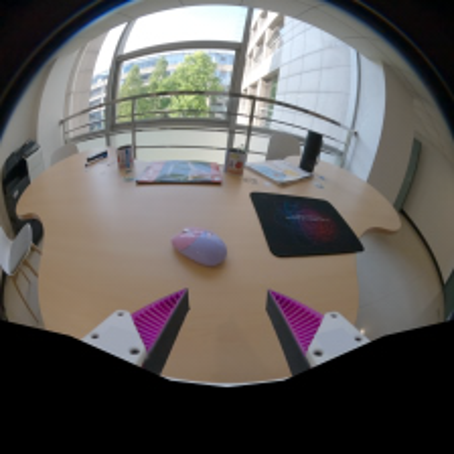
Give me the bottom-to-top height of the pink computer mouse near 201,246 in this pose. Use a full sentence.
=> The pink computer mouse near 201,246 stands 1.5 in high.
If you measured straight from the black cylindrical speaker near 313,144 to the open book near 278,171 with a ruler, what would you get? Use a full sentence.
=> The 3D distance between the black cylindrical speaker near 313,144 and the open book near 278,171 comes to 10.2 in.
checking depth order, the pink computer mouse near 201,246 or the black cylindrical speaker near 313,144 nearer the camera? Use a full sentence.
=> Measured from the camera, the closer of the pink computer mouse near 201,246 and the black cylindrical speaker near 313,144 is the pink computer mouse.
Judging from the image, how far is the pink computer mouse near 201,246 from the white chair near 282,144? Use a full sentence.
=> The straight-line distance between the pink computer mouse near 201,246 and the white chair near 282,144 is 56.9 in.
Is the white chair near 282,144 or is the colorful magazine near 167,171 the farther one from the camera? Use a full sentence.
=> Comparing the colorful magazine near 167,171 and the white chair near 282,144, the more distant object is the white chair.
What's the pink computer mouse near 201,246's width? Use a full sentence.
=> The pink computer mouse near 201,246 is roughly 2.1 in across.
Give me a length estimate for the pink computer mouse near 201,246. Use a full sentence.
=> The span of the pink computer mouse near 201,246 along its longest direction is 3.6 in.
